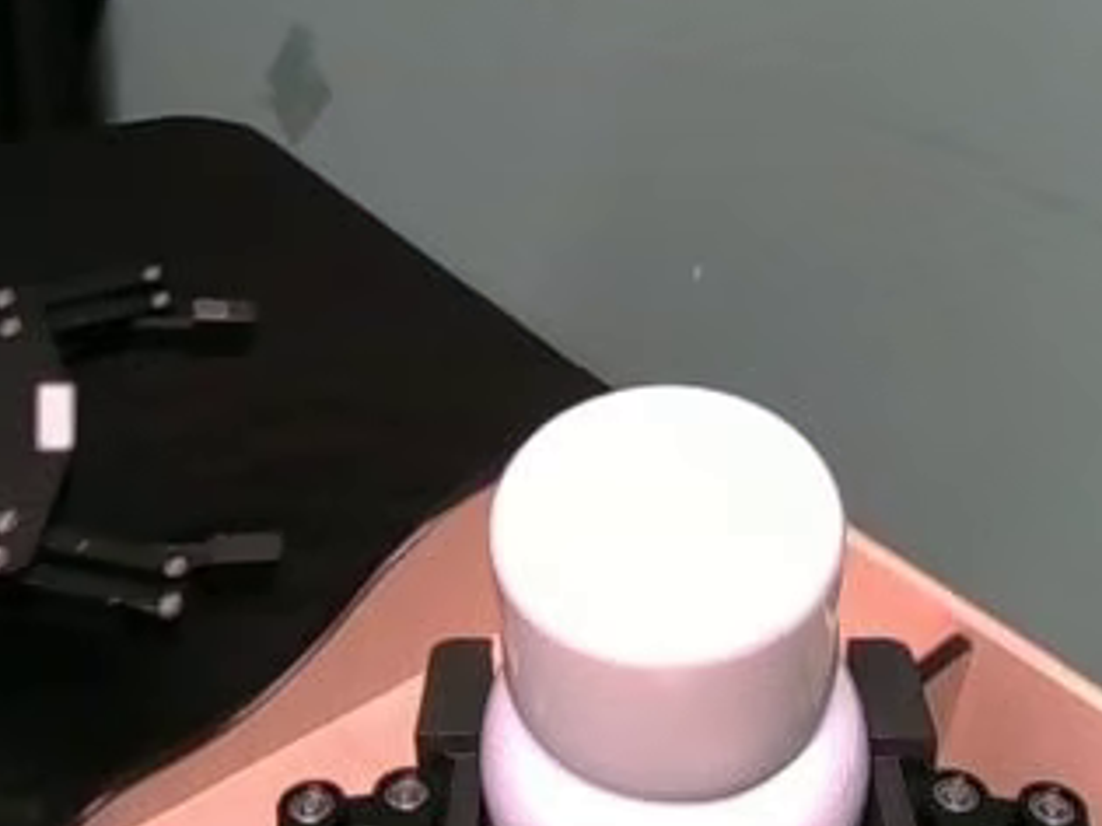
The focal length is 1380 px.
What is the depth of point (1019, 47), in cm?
46.9
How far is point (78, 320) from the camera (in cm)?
38.2
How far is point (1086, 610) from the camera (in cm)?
49.9
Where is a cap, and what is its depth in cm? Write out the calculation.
Location: (666, 526)
Edges: (668, 386), (668, 796)
Size in the image = 796 − 386 = 410 px
True size ≈ 4.0 cm
Distance = focal length × true size ÷ size in the image = 1380 × 4.0 ÷ 410 = 13.5 cm
